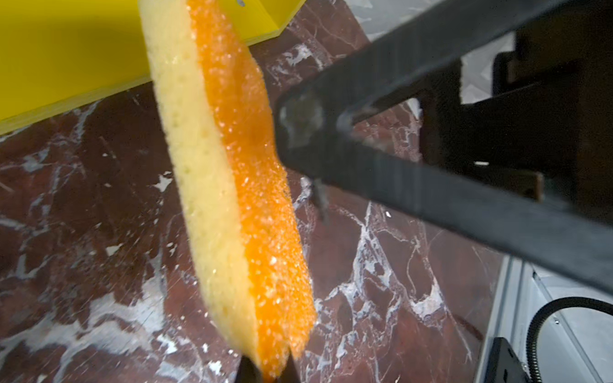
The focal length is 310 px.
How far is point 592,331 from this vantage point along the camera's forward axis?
56.3 centimetres

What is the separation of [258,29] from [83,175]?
210 mm

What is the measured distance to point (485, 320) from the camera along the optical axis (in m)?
0.408

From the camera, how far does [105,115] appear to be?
0.182 m

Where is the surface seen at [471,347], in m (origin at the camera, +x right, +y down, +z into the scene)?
(0.178, 0.159, 0.367)

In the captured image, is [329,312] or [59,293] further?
[329,312]

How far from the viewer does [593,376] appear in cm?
56.9

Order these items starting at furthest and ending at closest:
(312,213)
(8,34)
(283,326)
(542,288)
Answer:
(542,288) > (312,213) > (8,34) > (283,326)

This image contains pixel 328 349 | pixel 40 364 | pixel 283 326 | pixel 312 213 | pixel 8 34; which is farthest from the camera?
pixel 312 213

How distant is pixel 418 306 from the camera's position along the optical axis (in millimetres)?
330

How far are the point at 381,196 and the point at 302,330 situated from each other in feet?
0.182

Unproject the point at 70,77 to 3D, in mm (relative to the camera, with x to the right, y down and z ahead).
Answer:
(-140, -63, 163)

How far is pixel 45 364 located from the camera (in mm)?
129

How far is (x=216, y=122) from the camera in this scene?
0.080 meters

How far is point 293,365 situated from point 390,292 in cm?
24.5

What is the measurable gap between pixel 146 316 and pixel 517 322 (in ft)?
1.575

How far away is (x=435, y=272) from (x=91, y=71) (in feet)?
1.229

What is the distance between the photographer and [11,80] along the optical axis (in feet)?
0.469

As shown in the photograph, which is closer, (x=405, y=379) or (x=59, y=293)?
(x=59, y=293)

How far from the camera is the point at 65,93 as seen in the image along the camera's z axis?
0.159 metres

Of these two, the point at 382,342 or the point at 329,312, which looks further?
the point at 382,342

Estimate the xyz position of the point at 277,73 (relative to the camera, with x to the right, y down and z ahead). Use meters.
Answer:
(-0.031, -0.113, 0.311)

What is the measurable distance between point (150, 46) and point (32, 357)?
5.62 inches
